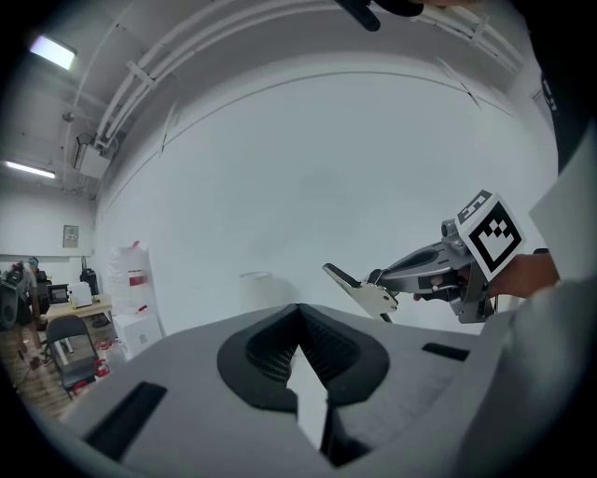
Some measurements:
Please tell me the depth of the spot at (301, 243) as seen from the camera. I need it in inches. Just the number. -> 20
What's the depth to the spot at (320, 272)? I need it in inches. Just the number. -> 19
In this picture, how far from the camera is the spot at (368, 198)? I need it in inches. Just the number. -> 18
Identify the one closer to the camera: the spot at (193, 304) or the spot at (395, 225). -> spot at (395, 225)
How far does the spot at (222, 176) lie from the point of view of this shot? I need it in inches. Just the number. -> 24
